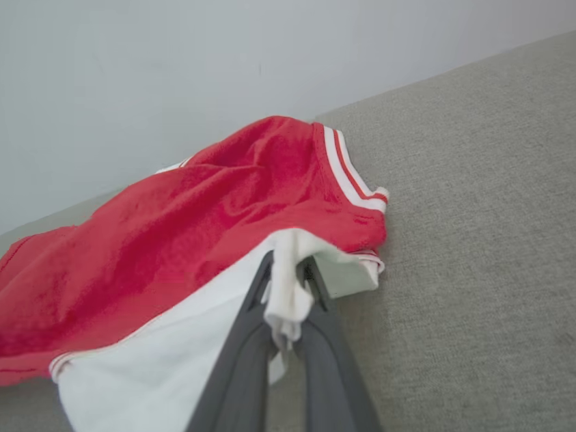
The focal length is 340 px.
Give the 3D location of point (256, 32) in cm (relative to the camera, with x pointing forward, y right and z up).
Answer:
(54.1, -5.2, 29.7)

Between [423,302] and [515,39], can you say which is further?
[515,39]

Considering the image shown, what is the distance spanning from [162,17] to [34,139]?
401 millimetres

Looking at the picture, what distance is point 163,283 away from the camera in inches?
9.14

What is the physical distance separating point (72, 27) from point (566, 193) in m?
0.690

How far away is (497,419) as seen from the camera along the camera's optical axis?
0.122 meters

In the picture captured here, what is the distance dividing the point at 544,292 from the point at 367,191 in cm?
11.0

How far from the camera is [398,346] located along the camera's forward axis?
153mm

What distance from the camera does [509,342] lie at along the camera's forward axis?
0.449 ft

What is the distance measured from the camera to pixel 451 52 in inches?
21.89

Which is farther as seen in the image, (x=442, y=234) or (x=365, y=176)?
(x=365, y=176)

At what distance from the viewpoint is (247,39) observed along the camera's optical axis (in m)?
0.551

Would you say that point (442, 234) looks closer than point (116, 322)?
Yes

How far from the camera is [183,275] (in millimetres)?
230

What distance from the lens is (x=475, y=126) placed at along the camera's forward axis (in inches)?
9.54

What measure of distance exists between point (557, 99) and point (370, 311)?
0.210 m

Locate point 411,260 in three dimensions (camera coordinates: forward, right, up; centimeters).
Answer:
(17.8, 6.5, -2.3)

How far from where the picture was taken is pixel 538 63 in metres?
0.278

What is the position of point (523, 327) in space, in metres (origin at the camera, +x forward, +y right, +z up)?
(0.139, 0.098, -0.046)

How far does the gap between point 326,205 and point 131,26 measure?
1.709 feet

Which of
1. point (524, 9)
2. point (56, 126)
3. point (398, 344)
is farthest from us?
point (56, 126)

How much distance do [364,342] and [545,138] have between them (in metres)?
0.172

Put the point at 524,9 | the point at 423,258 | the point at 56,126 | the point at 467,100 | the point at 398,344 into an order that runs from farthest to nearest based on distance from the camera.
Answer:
the point at 56,126 > the point at 524,9 > the point at 467,100 > the point at 423,258 > the point at 398,344
